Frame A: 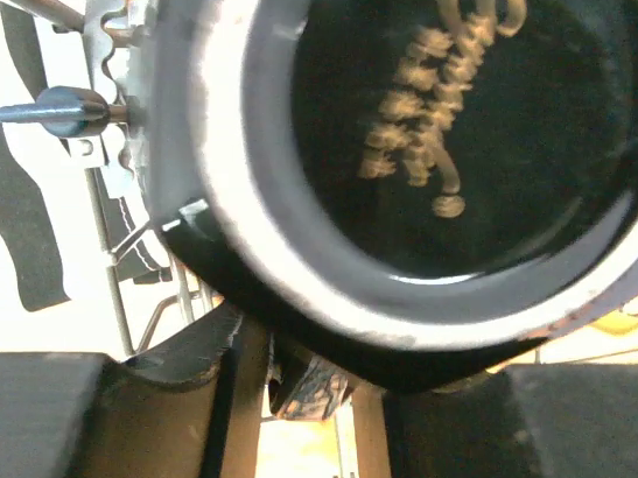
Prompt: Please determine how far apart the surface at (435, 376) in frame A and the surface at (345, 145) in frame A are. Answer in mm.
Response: 37

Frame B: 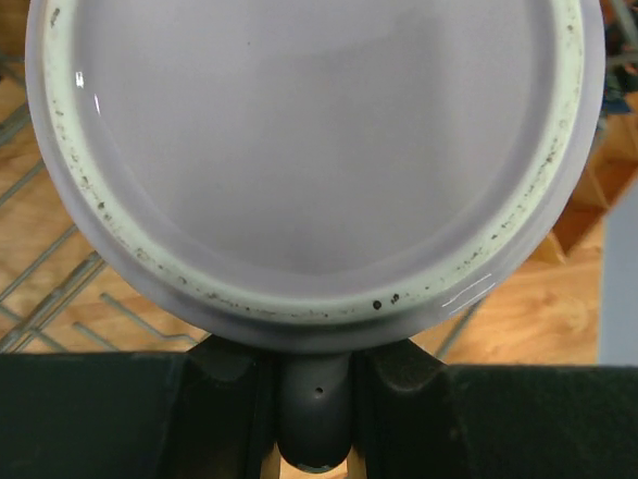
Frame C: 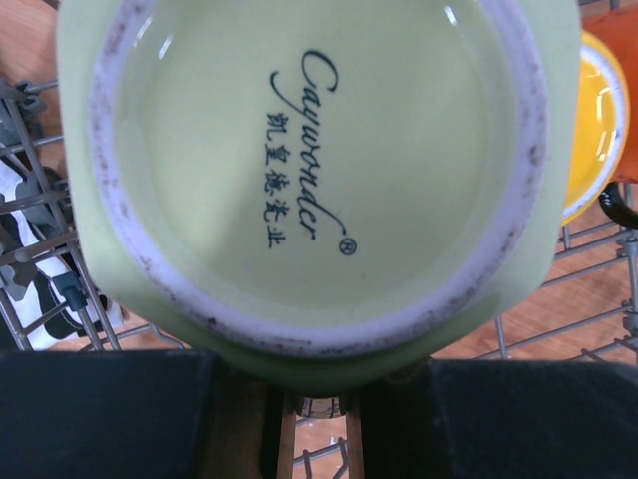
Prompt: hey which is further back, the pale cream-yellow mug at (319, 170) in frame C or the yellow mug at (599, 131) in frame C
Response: yellow mug

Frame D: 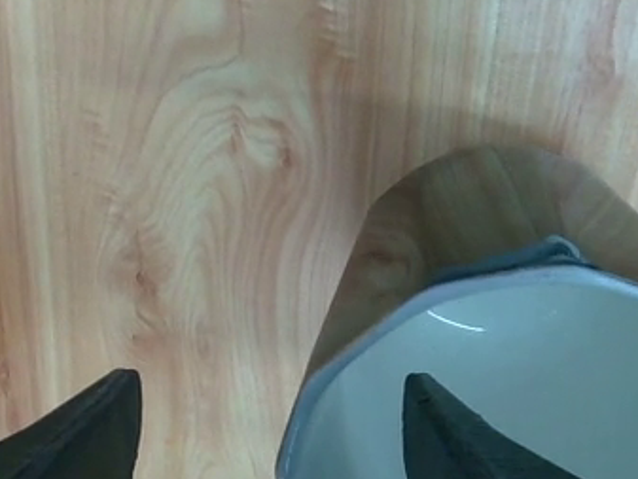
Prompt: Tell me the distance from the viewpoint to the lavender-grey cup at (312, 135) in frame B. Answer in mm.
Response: 74

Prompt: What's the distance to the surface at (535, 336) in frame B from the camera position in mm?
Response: 515

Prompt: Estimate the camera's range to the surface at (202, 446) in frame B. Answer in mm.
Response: 51

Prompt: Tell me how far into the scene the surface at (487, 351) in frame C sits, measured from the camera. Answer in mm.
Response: 310

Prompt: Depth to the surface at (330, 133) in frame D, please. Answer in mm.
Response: 215

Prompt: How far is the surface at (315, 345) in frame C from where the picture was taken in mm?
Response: 63

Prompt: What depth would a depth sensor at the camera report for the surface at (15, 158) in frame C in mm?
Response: 214

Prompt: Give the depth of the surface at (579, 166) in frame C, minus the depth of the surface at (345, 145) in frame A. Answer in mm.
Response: 88

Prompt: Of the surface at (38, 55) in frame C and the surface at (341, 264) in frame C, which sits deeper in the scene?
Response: surface at (38, 55) in frame C

